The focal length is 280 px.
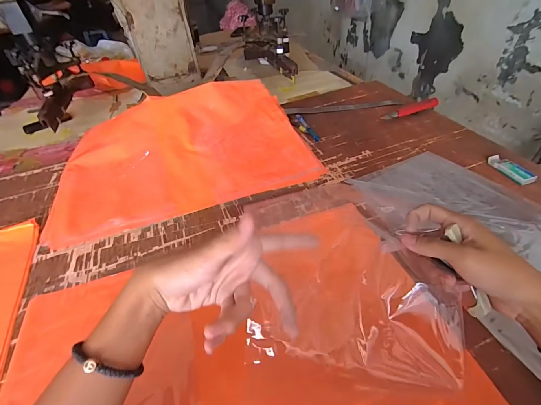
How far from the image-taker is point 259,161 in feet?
1.968

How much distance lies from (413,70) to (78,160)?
4.473 ft

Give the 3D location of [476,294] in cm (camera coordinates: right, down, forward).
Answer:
(20.3, 9.1, 28.1)

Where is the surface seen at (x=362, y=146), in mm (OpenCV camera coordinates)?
(201, -123, 624)

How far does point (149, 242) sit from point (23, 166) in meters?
0.479

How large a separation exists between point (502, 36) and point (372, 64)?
71.5 cm

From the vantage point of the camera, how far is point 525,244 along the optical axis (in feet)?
1.369

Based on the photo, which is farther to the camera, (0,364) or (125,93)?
(125,93)

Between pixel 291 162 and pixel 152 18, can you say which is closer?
pixel 291 162

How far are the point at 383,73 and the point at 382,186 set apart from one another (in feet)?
4.007

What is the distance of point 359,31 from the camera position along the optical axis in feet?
5.265

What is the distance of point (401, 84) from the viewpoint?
138.3 centimetres

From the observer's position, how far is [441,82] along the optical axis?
116.4 cm

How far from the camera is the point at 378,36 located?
145.5 centimetres

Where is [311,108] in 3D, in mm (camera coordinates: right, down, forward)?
(111, -253, 767)

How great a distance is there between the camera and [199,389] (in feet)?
1.042

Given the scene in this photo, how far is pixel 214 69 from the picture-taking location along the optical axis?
30.72 inches

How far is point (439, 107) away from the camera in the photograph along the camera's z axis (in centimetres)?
118.7

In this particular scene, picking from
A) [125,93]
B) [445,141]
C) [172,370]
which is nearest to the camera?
[172,370]

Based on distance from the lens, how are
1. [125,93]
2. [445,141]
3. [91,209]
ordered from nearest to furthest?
[91,209] < [445,141] < [125,93]

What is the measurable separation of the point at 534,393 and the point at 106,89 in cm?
128.3

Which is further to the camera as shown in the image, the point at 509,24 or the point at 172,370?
the point at 509,24

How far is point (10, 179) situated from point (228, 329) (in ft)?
2.306
